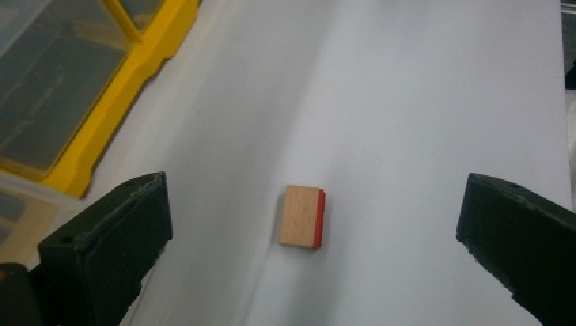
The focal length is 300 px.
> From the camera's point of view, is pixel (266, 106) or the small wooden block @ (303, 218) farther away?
It would be pixel (266, 106).
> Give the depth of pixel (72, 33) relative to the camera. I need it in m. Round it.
I'd say 0.18 m.
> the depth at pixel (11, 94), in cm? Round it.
15 cm from the camera.
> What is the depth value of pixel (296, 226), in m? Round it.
Close to 0.17 m.
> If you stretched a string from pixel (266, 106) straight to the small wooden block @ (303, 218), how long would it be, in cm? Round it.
Somewhere around 9 cm.
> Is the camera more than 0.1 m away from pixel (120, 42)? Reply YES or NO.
YES
